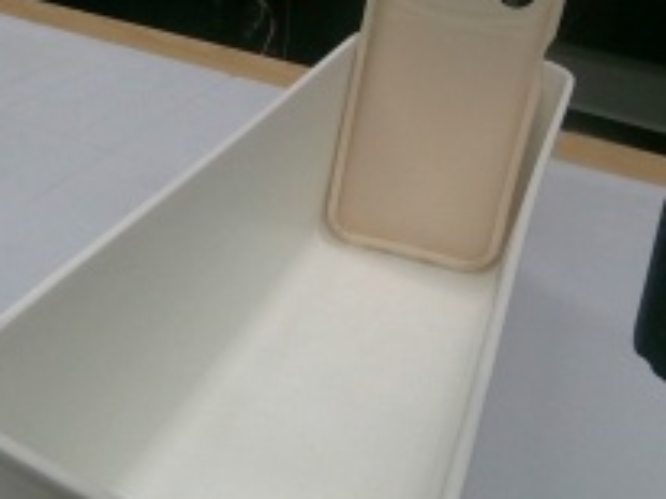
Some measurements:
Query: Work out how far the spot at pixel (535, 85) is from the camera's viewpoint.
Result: about 31.7 cm
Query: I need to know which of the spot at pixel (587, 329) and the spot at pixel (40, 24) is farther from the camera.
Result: the spot at pixel (40, 24)
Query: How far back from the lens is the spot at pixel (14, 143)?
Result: about 39.3 cm
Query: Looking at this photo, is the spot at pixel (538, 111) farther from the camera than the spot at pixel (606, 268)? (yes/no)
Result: no
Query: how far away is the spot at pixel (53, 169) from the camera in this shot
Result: about 37.4 cm
